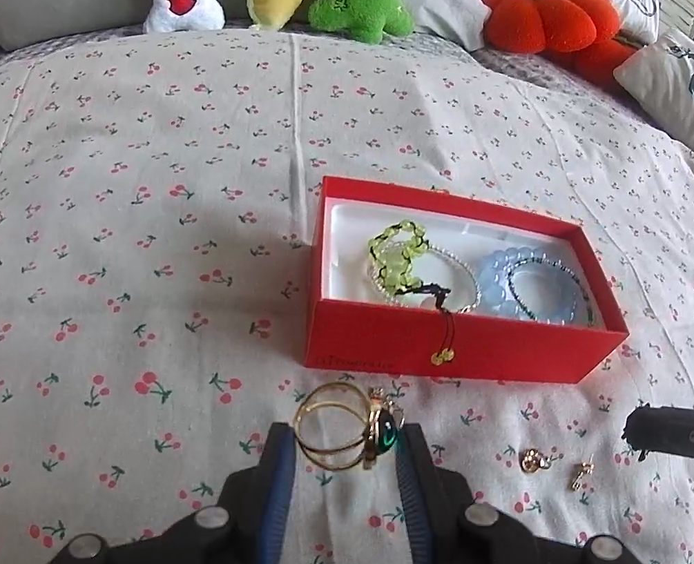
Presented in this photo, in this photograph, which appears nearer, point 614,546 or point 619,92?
point 614,546

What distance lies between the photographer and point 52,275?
21.9 cm

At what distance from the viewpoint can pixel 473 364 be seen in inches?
8.59

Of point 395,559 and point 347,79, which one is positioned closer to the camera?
point 395,559

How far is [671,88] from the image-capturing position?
0.597 metres

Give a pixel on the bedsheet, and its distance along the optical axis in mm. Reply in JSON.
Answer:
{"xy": [84, 242], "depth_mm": 240}

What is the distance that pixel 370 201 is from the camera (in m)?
0.248

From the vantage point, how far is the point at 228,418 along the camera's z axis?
183mm

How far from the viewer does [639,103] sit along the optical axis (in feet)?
2.194

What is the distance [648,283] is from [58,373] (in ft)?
1.474

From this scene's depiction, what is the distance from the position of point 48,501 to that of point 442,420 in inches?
7.80

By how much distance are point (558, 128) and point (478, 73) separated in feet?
0.396

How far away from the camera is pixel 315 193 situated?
0.300 meters

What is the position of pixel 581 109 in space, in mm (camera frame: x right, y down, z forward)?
(335, -259, 513)

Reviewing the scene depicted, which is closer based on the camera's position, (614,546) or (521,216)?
(614,546)

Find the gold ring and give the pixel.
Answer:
[343, 435]

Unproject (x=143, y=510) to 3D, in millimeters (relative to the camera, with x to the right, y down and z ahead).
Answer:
(-87, 94, 146)

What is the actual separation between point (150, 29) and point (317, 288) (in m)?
0.519

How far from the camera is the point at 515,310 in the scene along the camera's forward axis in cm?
21.5
